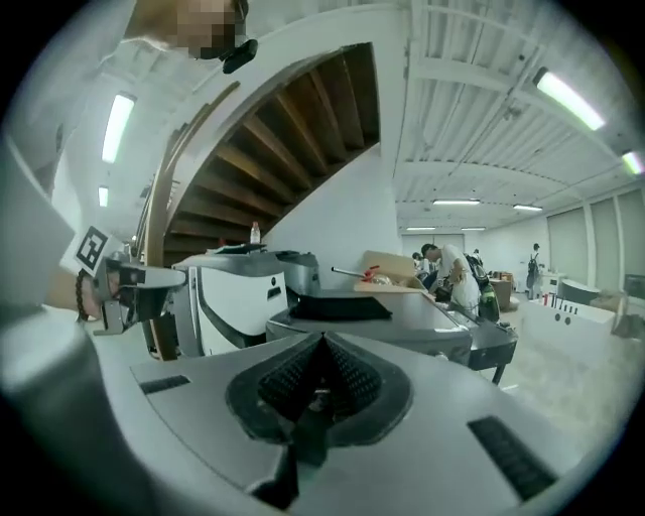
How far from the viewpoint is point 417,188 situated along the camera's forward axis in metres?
2.861

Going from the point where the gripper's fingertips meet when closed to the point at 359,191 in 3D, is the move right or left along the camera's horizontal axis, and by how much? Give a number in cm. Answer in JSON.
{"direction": "right", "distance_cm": 42.9}

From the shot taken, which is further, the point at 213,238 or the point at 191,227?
the point at 213,238

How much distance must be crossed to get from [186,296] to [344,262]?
151.6 centimetres

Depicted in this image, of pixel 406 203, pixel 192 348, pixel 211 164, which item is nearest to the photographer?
pixel 192 348

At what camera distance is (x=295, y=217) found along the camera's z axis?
1.914 metres

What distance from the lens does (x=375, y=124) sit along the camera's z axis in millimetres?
1331

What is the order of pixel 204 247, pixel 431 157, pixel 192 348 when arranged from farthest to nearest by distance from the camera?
pixel 431 157 → pixel 204 247 → pixel 192 348

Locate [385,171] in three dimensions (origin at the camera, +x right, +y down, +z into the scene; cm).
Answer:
(76.9, -107.0, 169.9)

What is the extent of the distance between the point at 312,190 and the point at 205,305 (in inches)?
65.94

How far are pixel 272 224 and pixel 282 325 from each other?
1.777 metres

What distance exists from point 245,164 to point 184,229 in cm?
83.7

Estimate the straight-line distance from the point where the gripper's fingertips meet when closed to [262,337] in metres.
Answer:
0.772

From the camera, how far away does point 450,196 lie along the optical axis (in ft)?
9.488

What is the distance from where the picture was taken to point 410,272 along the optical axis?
1.473m

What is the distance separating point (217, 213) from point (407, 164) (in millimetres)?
2722

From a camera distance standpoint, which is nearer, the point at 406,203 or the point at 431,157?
the point at 431,157

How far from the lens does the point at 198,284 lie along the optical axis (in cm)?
63.8

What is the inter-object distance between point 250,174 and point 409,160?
2.348 m

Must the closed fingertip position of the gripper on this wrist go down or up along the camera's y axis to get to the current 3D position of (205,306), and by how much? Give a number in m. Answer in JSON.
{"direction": "down", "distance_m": 0.194}

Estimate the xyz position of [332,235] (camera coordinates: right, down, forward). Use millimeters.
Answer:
(96, -262, 1818)

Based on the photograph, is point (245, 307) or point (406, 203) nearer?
point (245, 307)

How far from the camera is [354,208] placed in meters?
1.753

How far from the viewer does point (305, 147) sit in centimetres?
125.6

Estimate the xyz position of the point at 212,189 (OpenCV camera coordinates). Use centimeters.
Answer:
(-89.8, -54.0, 101.0)

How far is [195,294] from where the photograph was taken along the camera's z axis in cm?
63.9

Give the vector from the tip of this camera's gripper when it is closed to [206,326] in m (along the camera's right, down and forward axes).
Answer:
(-0.585, 0.293, 0.511)
